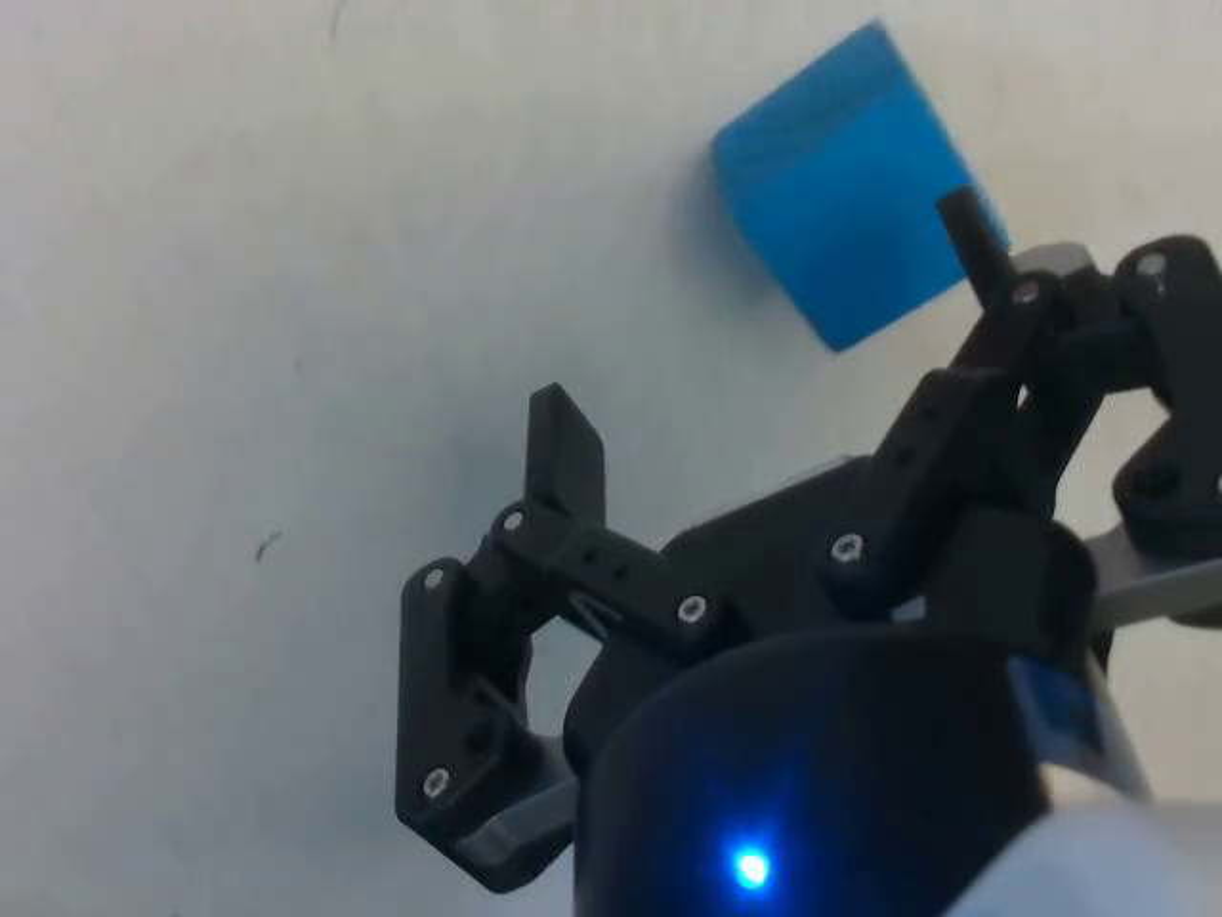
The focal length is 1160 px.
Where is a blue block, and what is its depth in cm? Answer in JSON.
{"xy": [837, 167], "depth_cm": 26.3}
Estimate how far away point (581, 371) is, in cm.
34.9
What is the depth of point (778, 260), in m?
0.276
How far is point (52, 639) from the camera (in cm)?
41.2
